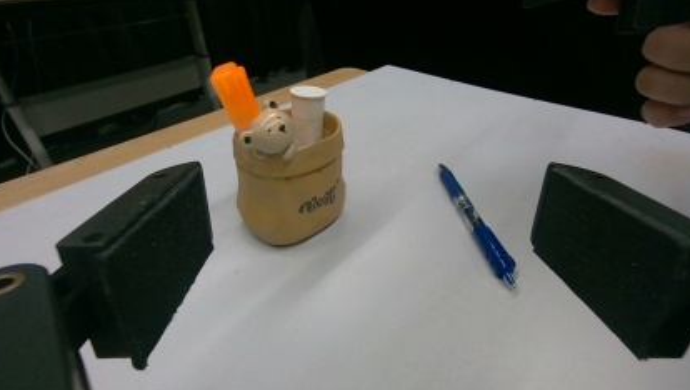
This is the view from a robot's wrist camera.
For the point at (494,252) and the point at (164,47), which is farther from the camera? point at (164,47)
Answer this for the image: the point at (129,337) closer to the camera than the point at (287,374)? yes
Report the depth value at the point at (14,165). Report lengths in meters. 1.431
